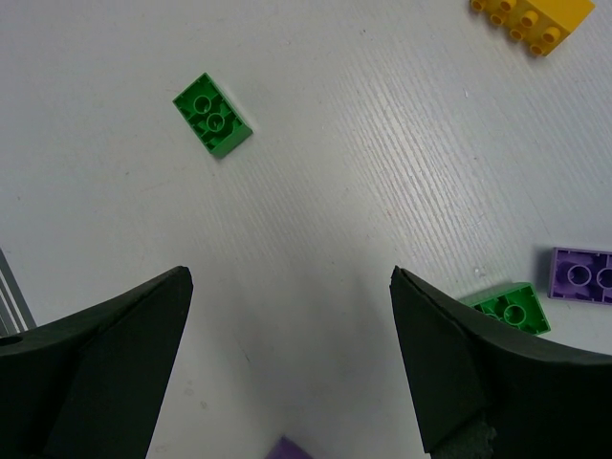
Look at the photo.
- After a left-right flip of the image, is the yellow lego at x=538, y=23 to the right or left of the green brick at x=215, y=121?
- Left
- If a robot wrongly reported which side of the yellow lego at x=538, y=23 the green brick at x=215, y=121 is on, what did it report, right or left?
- Right
